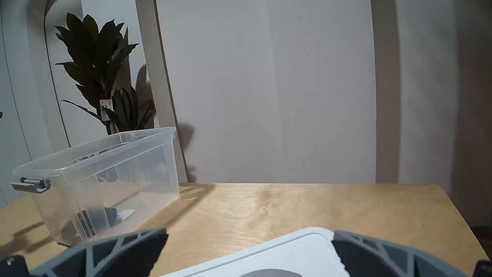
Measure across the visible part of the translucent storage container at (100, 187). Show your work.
Physical span: about 27.1 cm
Opposite edges: (38, 209), (175, 165)
Apparent span = sqrt((175 - 38)^2 + (209 - 165)^2) = 144 px
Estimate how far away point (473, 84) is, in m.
1.144
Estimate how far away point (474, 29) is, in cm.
105.6
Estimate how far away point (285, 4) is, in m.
1.178
